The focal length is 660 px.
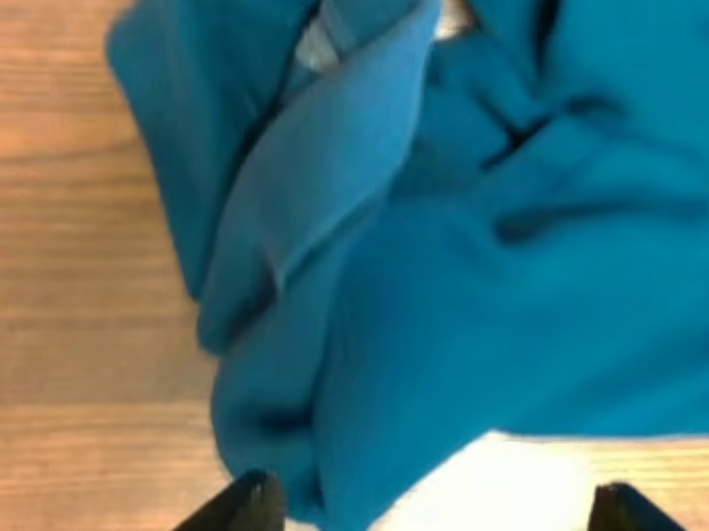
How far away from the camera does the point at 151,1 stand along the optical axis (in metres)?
0.252

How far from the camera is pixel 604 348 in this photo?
0.883 ft

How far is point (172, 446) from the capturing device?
0.304m

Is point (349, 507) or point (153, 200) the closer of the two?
point (349, 507)

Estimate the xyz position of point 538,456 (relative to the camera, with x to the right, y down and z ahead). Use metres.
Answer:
(0.087, 0.091, 0.304)

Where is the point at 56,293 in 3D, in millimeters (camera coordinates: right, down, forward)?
(-120, 12, 287)

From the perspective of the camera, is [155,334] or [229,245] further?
[155,334]

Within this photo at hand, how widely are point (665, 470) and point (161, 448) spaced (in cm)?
23.6

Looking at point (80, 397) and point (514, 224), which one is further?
point (80, 397)

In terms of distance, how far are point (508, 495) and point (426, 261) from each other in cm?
13.1

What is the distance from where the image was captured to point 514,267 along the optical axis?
25.6 centimetres

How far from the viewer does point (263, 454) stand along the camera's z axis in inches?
9.92

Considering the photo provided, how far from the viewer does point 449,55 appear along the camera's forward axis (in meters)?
0.259

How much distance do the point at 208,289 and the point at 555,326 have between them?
13.9 centimetres

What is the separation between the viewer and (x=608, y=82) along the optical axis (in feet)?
0.821

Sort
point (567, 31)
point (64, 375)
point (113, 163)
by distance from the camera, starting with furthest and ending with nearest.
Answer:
point (64, 375) → point (113, 163) → point (567, 31)

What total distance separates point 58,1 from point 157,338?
5.33 inches

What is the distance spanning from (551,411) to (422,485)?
0.072 meters

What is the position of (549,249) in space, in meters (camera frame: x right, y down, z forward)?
(0.077, -0.006, 0.255)

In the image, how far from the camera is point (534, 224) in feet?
0.850

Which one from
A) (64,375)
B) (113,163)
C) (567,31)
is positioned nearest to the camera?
(567,31)

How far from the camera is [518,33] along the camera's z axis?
0.252 meters

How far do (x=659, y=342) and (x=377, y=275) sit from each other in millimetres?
125
